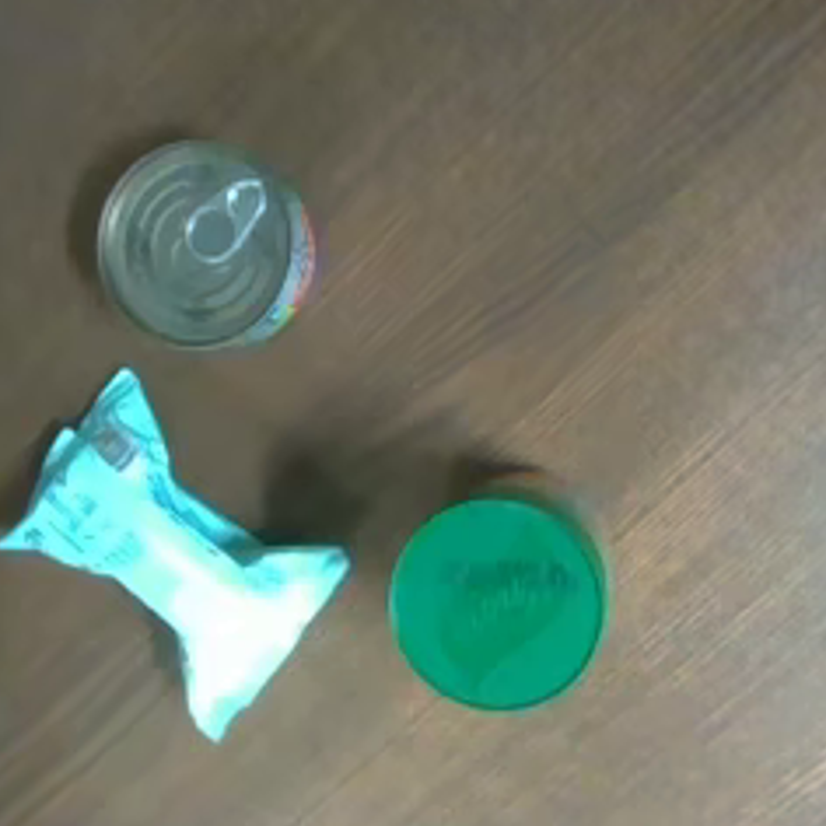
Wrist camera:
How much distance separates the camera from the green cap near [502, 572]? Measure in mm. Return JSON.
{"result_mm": 346}
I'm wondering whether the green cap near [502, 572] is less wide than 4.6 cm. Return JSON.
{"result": false}
